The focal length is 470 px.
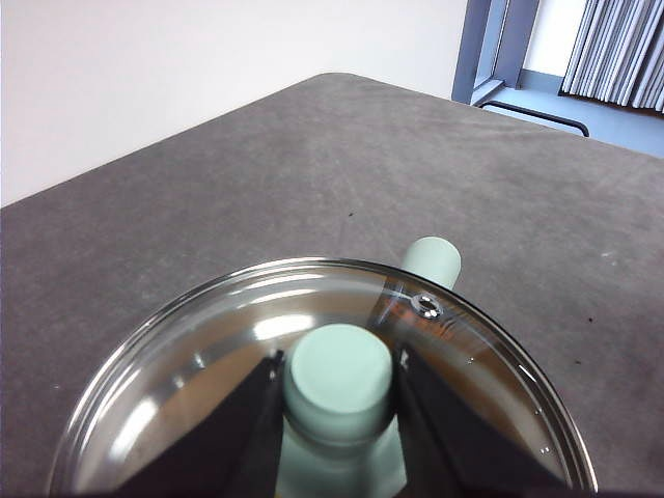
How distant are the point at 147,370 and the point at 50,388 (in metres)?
0.21

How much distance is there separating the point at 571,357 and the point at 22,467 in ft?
1.24

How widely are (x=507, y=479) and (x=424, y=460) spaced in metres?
0.03

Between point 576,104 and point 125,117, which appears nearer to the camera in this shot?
point 125,117

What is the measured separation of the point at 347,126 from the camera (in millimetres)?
672

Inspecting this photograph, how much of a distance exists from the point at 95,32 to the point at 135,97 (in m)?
0.08

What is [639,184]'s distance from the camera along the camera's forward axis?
573mm

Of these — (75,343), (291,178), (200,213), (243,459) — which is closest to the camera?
(243,459)

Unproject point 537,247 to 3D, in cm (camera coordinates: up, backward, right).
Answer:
(0.2, -46.8, 19.6)

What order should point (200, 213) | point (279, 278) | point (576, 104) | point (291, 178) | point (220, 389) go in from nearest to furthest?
point (220, 389)
point (279, 278)
point (200, 213)
point (291, 178)
point (576, 104)

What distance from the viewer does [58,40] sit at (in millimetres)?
474

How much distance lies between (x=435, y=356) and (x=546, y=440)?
44 mm

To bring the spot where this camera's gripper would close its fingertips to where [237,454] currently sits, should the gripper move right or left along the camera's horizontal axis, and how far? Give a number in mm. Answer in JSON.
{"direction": "left", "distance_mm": 19}

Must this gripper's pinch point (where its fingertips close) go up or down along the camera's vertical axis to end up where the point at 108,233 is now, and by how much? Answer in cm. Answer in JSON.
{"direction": "up", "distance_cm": 4.5}

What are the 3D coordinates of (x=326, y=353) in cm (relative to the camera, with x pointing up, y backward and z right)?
(-2.7, -12.0, -0.3)

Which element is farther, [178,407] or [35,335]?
[35,335]

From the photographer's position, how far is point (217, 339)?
176 mm

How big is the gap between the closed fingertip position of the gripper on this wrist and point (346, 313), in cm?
6.3

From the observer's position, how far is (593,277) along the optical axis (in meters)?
0.44

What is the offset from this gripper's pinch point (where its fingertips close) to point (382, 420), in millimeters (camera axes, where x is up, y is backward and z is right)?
(-12, 9, 9)

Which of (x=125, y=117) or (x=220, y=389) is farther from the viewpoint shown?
(x=125, y=117)

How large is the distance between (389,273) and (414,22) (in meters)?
1.00

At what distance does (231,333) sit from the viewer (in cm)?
17.8

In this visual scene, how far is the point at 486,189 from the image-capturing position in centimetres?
55.1

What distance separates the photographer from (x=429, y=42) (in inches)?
44.50

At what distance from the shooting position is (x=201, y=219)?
0.48 meters

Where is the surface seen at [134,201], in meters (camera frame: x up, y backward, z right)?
(0.051, -0.502, -0.218)
